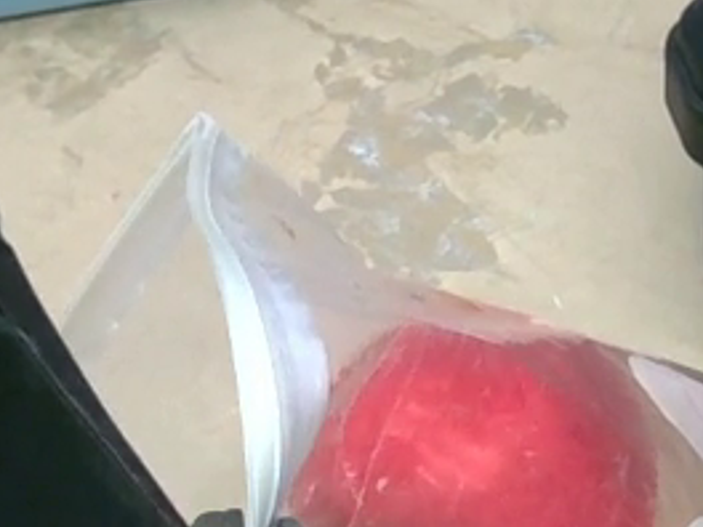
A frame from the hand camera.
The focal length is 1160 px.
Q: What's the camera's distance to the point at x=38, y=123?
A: Approx. 57.4 centimeters
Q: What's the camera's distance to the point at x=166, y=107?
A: Approx. 56.7 centimeters
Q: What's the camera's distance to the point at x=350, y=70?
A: Approx. 56.2 centimeters
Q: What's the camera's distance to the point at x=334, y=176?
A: Approx. 51.6 centimeters
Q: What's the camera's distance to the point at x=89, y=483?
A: Approx. 19.9 centimeters
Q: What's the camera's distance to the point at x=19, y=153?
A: Approx. 56.2 centimeters
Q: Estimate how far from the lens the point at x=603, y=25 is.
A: Approx. 55.3 centimeters
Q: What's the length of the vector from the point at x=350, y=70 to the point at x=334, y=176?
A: Approx. 7.2 centimeters
